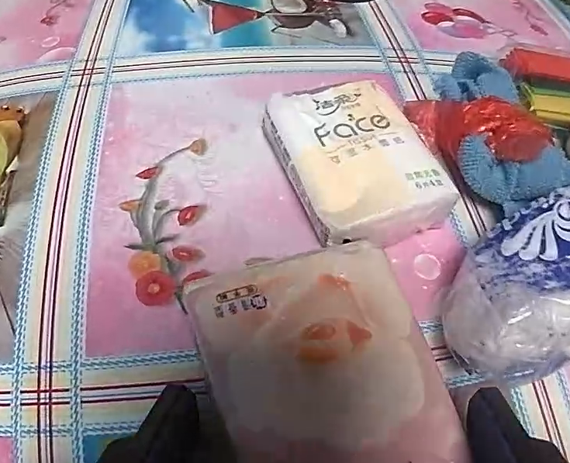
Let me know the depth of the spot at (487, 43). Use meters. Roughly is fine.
0.24 meters
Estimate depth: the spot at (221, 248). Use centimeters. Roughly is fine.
15 centimeters
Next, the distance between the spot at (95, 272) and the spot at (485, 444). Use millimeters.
121 millimeters
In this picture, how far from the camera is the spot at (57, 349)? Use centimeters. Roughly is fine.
13 centimeters
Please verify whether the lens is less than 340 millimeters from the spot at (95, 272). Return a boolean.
True
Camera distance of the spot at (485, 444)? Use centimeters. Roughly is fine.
9 centimeters
